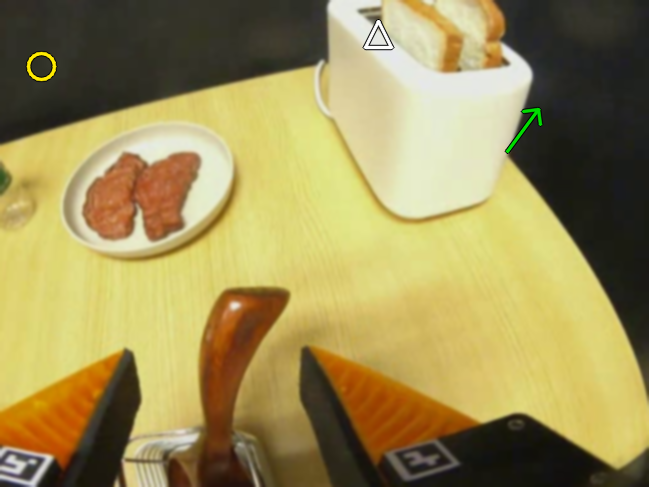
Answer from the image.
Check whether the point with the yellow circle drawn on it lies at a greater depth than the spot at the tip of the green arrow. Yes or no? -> no
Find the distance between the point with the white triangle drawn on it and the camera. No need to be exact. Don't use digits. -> two hundred ninety-four millimetres
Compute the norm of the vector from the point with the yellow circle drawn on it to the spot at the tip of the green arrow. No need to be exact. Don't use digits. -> eight hundred sixty-five millimetres
